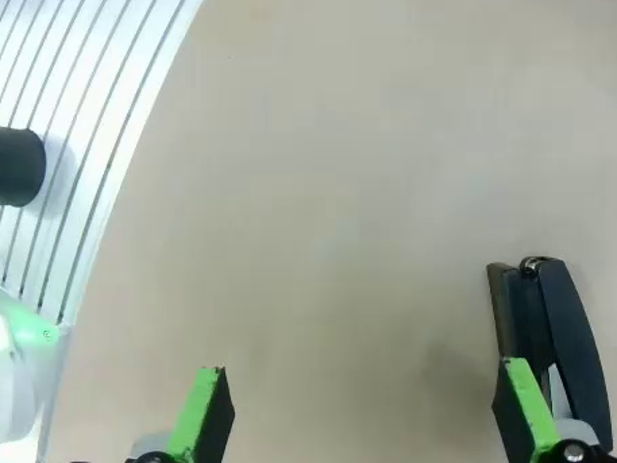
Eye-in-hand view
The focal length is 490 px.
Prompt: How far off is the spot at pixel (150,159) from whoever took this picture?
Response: Seen from the camera, the spot at pixel (150,159) lies at a depth of 26.7 centimeters.

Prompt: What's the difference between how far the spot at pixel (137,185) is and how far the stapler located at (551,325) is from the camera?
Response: Relative to the stapler located at (551,325), the spot at pixel (137,185) is further back by 6.6 centimeters.

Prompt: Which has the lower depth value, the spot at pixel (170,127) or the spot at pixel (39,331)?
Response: Out of the spot at pixel (170,127) and the spot at pixel (39,331), closest to the camera is the spot at pixel (170,127).

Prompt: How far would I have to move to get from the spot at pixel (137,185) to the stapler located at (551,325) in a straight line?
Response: A string stretched from the spot at pixel (137,185) to the stapler located at (551,325) would measure 23.2 centimeters.

